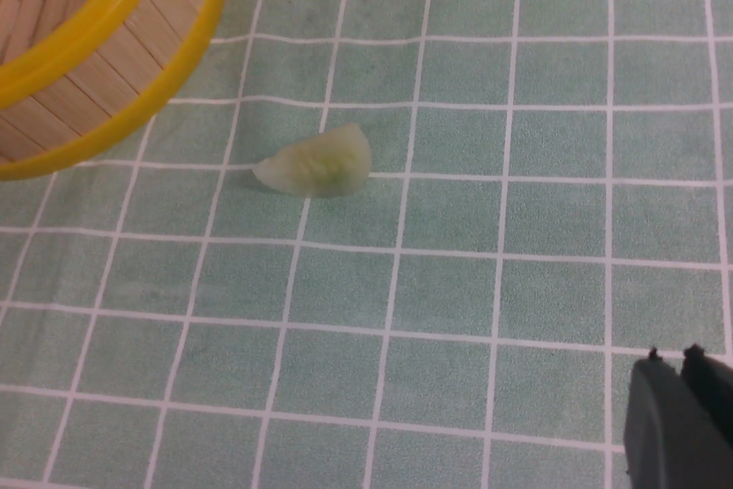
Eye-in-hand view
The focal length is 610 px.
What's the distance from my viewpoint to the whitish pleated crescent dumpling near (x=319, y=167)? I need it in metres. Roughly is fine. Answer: Estimated at 0.30 m.
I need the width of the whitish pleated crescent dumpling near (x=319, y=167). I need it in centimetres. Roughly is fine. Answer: Looks like 3 cm.
